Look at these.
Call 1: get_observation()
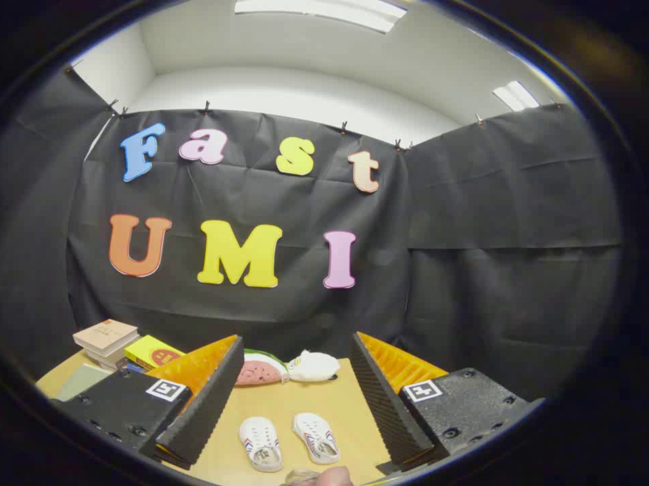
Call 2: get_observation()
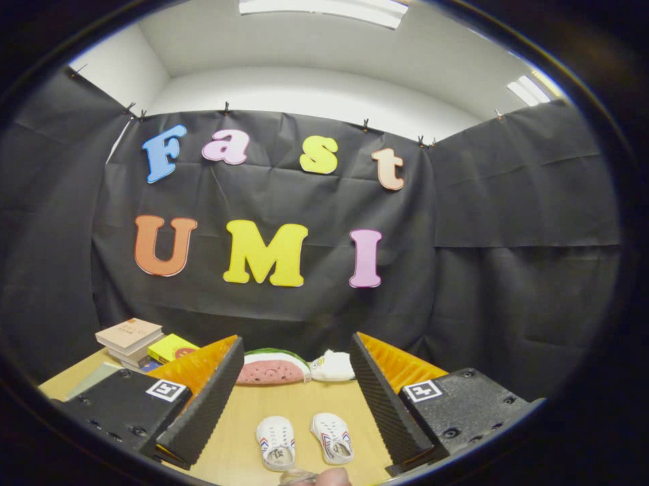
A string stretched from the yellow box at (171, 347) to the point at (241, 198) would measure 777 mm.
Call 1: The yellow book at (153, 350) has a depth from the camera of 462 mm.
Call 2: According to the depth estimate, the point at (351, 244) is 1006 mm from the camera.
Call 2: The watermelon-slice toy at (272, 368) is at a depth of 583 mm.
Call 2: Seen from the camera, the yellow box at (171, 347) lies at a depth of 517 mm.
